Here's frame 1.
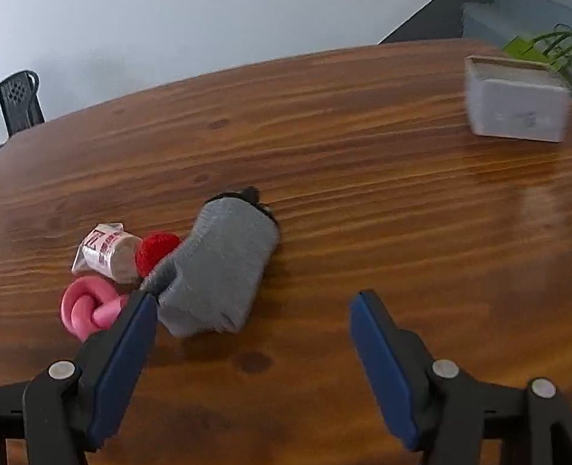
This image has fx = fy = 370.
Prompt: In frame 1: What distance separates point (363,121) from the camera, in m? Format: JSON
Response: {"estimate_m": 0.374}

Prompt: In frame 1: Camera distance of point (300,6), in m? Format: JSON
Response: {"estimate_m": 1.463}

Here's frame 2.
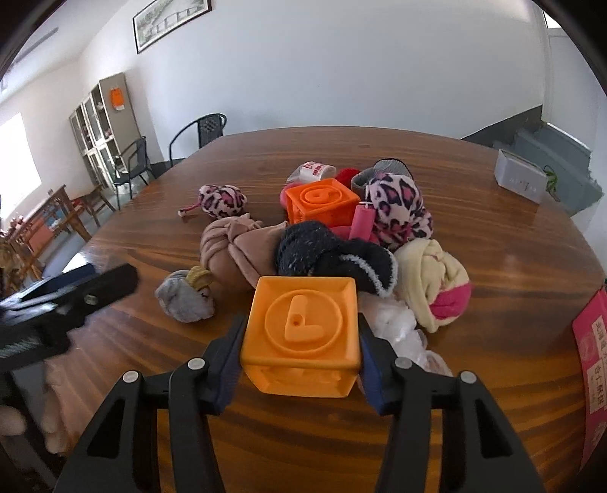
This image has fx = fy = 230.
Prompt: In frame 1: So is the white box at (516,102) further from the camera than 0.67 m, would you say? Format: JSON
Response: {"estimate": false}

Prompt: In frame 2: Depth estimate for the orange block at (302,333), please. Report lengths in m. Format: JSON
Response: {"estimate_m": 0.098}

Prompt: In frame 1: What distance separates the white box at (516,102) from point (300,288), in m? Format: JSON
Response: {"estimate_m": 0.271}

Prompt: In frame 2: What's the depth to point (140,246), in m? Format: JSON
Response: {"estimate_m": 0.272}

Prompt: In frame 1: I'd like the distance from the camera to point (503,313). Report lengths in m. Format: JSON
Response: {"estimate_m": 0.193}

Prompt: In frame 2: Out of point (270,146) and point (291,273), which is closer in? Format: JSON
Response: {"estimate": "point (291,273)"}

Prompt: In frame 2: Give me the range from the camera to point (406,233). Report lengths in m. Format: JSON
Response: {"estimate_m": 0.161}

